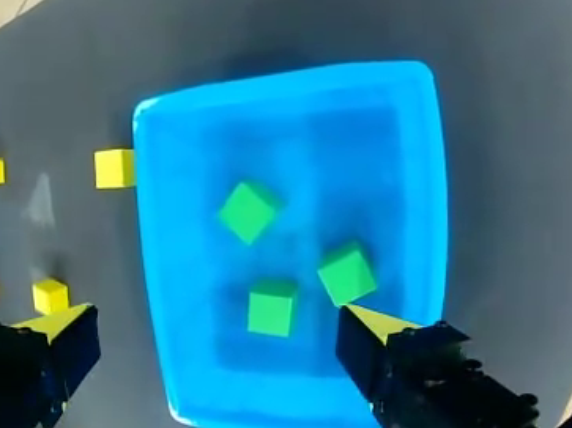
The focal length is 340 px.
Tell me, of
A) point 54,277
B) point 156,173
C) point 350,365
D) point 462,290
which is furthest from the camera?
point 54,277

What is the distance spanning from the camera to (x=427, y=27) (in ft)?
0.651

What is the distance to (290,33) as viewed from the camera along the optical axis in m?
0.221

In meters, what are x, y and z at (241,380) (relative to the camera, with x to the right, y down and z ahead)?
(-0.033, 0.145, 0.262)

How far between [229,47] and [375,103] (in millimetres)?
121

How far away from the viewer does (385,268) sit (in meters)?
0.226

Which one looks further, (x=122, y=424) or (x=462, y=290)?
(x=122, y=424)

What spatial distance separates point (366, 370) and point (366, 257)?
13.0cm

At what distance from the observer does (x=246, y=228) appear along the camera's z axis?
212 millimetres

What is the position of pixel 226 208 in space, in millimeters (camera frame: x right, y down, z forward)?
(-38, -3, 212)

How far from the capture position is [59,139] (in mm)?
281

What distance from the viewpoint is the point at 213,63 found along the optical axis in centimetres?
23.7

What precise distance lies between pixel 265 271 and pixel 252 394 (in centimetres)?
10.3

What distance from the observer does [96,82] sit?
0.261m

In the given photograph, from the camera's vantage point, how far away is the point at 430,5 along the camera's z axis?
0.638ft

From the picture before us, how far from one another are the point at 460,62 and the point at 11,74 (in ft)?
1.594

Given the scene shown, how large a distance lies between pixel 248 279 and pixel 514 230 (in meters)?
0.207

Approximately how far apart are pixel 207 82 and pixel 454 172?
0.195 metres

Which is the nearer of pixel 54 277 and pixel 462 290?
pixel 462 290

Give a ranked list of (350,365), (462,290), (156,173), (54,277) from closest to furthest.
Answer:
(350,365) < (156,173) < (462,290) < (54,277)

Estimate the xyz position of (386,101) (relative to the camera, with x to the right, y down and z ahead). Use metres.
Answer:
(0.065, -0.069, 0.195)

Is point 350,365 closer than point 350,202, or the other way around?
point 350,365

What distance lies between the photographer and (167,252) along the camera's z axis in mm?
207
